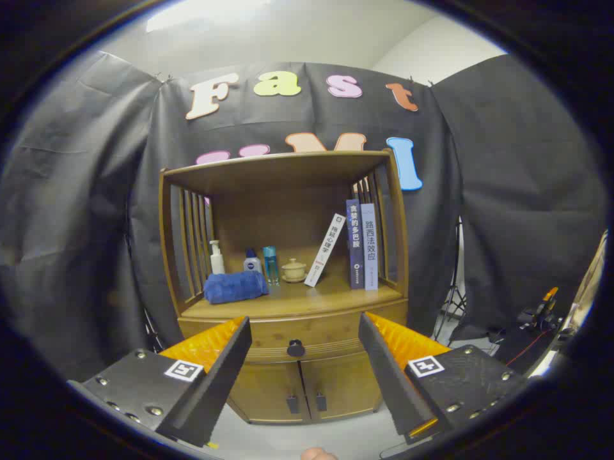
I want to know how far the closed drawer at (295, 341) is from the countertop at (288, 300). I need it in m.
Around 0.137 metres.
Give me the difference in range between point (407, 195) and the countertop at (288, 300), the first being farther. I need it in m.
I'd say 0.443 metres.
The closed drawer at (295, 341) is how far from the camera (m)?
Maybe 0.415 metres.
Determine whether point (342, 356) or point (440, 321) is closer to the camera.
Point (342, 356), by the look of it.
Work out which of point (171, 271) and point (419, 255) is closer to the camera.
The nearer one is point (171, 271).
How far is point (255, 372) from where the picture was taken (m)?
Roughly 0.405 metres from the viewpoint.
